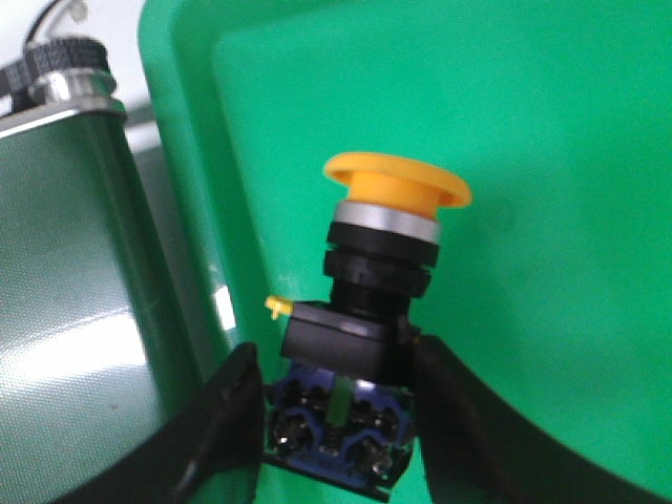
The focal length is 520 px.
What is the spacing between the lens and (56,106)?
172 mm

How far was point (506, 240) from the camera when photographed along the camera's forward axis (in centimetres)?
24.0

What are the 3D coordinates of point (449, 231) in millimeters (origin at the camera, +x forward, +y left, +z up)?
(239, -54, 4)

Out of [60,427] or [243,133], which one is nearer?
[60,427]

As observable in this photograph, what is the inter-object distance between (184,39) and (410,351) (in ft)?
0.57

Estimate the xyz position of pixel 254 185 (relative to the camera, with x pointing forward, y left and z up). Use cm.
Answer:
(23.8, 3.6, 2.5)

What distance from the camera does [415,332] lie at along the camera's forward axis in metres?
0.12

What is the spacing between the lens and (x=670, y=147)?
243 mm

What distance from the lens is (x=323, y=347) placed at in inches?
4.37

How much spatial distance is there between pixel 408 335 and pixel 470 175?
0.14m

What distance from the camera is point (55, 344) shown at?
0.17 metres

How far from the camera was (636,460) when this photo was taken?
0.23m

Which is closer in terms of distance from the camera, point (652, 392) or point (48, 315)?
point (48, 315)

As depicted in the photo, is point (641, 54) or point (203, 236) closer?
point (203, 236)

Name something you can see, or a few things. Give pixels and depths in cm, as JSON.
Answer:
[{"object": "green tray", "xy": [546, 138], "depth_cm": 24.4}, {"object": "button", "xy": [368, 305], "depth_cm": 11.4}]

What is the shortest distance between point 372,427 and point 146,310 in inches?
3.68

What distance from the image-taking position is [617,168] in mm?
242

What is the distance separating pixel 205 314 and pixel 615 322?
0.594 ft
